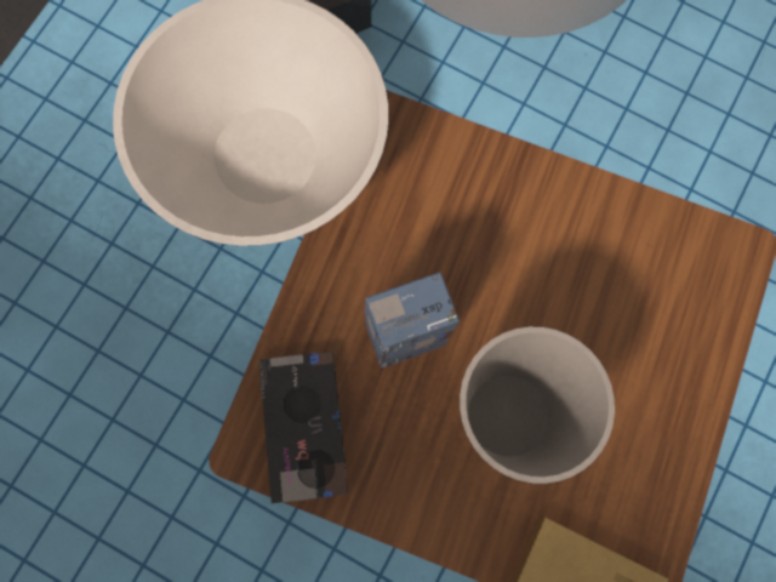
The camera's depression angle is 77°.
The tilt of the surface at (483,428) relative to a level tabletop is 0°.
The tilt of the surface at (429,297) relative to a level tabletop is 0°.
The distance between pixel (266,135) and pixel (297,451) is 8 inches.
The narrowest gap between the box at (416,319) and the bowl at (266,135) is 2 inches.
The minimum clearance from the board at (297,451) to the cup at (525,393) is 3 inches.
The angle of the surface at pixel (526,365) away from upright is 8°.
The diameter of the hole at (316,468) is 1 inch.
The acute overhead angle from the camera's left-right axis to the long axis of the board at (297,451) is 83°.
